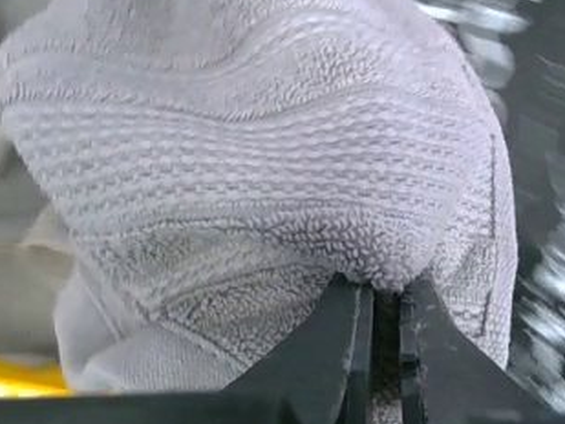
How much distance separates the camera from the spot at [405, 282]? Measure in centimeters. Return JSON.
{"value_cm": 13.0}
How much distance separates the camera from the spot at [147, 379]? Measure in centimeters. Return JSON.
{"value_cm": 15.0}
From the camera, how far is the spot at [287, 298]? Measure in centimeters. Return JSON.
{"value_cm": 13.9}
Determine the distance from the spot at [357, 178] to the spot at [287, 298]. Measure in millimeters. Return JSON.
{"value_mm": 27}
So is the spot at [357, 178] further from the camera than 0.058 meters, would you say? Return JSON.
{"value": true}
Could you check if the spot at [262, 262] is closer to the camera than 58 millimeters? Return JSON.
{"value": false}
